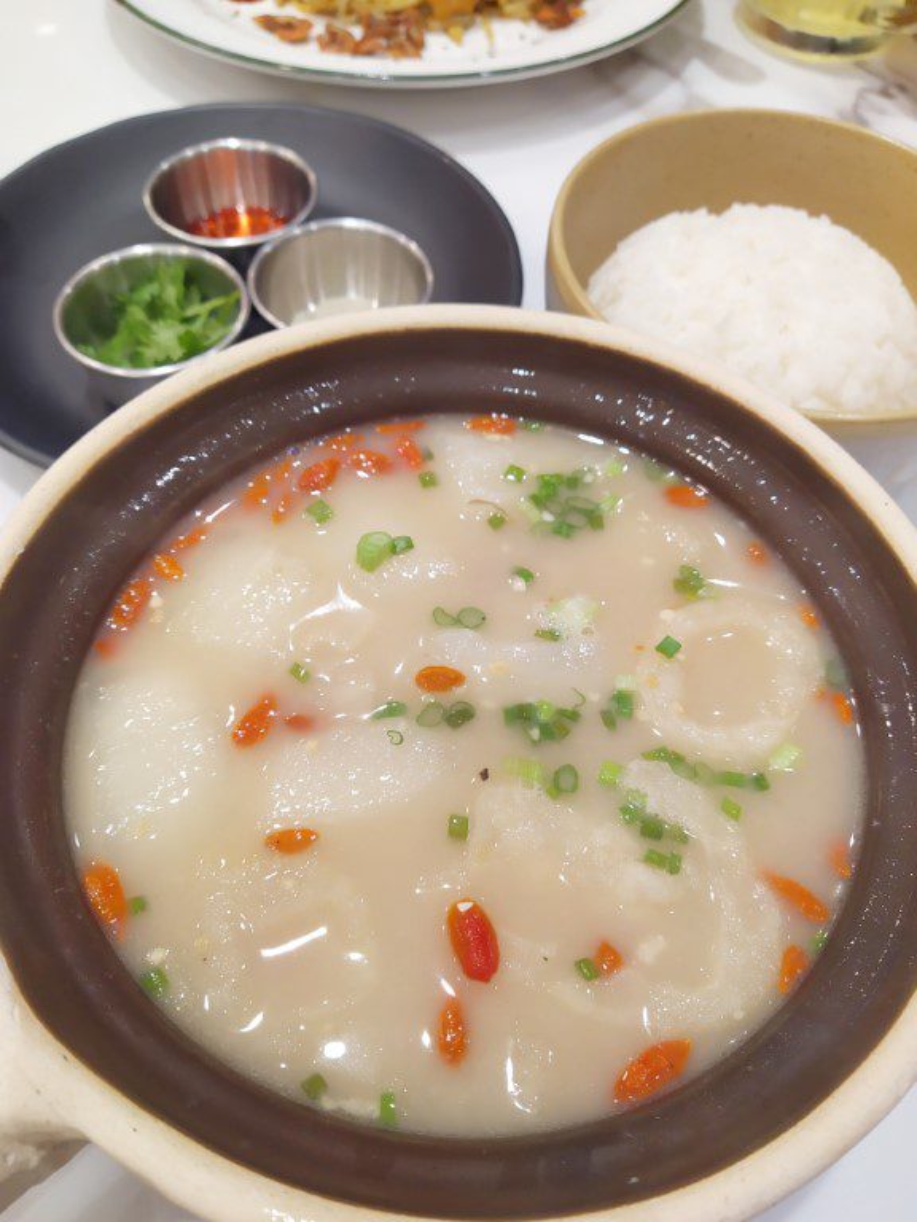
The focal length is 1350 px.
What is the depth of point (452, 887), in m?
0.278
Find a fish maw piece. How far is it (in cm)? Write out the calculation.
Pixel: (707, 917)
Edge pixels: (685, 780), (723, 1025)
Size in the image = sqrt((723 - 685)^2 + (1025 - 780)^2) = 248 px
Actual size: about 5.1 cm
Depth = focal length * actual size / size in the image = 1350 * 5.1 / 248 = 27.8 cm
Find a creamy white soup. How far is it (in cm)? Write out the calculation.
Pixel: (467, 774)
Edge pixels: (66, 761), (862, 799)
Size in the image = sqrt((862 - 66)^2 + (799 - 761)^2) = 797 px
Actual size: about 17.1 cm
Depth = focal length * actual size / size in the image = 1350 * 17.1 / 797 = 29.0 cm
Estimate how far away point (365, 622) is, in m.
0.312
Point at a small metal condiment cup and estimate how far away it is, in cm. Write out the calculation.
Pixel: (123, 277)
Edge pixels: (59, 341), (234, 269)
Size in the image = sqrt((234 - 59)^2 + (341 - 269)^2) = 189 px
Actual size: about 6.2 cm
Depth = focal length * actual size / size in the image = 1350 * 6.2 / 189 = 44.3 cm
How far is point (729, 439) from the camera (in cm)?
31.6
